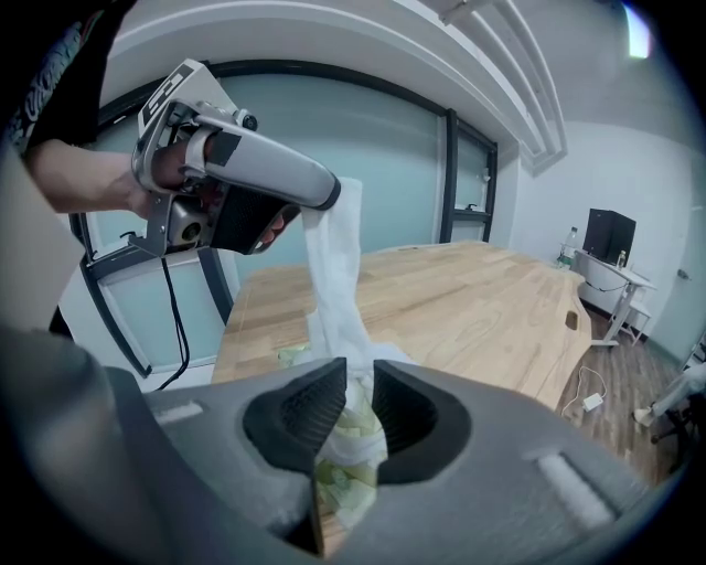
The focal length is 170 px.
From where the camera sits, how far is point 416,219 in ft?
4.165

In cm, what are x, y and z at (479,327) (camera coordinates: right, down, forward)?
(23.1, 9.3, 26.6)

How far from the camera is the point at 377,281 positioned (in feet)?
1.508

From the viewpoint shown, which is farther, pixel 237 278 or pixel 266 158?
pixel 237 278

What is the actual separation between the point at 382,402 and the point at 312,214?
128 millimetres

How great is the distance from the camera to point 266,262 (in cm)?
89.6

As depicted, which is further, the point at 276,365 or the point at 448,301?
the point at 448,301

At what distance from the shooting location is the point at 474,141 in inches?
47.94

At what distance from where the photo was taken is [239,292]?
0.418 m

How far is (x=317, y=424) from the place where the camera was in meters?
0.074

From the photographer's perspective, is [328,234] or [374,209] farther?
[374,209]

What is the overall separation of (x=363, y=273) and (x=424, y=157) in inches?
47.02

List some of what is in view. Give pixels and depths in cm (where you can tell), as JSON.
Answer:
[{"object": "pack", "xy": [349, 465]}, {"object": "wooden table", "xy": [473, 297], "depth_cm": 36.2}]

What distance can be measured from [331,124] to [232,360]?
1150 millimetres

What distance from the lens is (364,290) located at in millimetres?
416

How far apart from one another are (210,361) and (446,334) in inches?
57.20

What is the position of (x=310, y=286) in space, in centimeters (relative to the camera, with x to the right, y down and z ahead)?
(-12.5, 2.3, 44.6)

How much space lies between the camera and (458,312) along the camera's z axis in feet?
1.024
